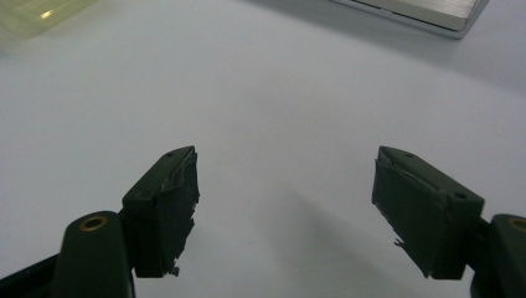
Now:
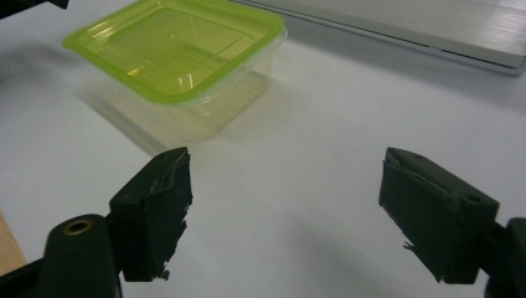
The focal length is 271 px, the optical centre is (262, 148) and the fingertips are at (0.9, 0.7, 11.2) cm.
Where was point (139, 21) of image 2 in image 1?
out of view
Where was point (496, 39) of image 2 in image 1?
[443, 1]
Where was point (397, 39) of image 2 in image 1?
[352, 0]
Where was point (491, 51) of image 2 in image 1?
[438, 14]
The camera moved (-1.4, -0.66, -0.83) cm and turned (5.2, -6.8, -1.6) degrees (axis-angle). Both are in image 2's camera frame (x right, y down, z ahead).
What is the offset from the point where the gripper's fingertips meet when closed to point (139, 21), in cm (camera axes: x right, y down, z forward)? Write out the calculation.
Same point in image 1: out of view, so can't triangulate
Estimated depth ≈ 24.2 cm
Right of the camera ≈ -11.1 cm
Down from the camera ≈ -11.5 cm
From the fingertips = (right, down, depth) − fingertips = (-11.1, -11.5, 24.2) − (0.9, 0.7, 11.2) = (-12.0, -12.2, 13.0) cm
Would closing now pinch that exact spot? no
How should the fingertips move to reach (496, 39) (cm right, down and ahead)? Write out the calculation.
Same point in image 1: (443, 1)
Lens distortion: small
Corrected for the turn = (443, 1) rotated by (-5.2, 6.8, 1.6) degrees = (488, 25)
Shift in y = 25 − 39 = -14 px
Pixels from centre = 25 − 148 = -123 px
Depth = (focal length × move down − pixels from centre × move ahead) / shift = (271 × (-0.66) − (-123) × (-0.83)) / (-14) = (-178.86 − 102.09) / (-14) = -280.95 / (-14) = 20.1 cm
Right of the camera ≈ 17.6 cm
Down from the camera ≈ -8.2 cm
From the fingertips = (right, down, depth) − fingertips = (17.6, -8.2, 20.1) − (0.9, 0.7, 11.2) = (16.7, -8.9, 8.9) cm
Would closing now pinch that exact spot? no
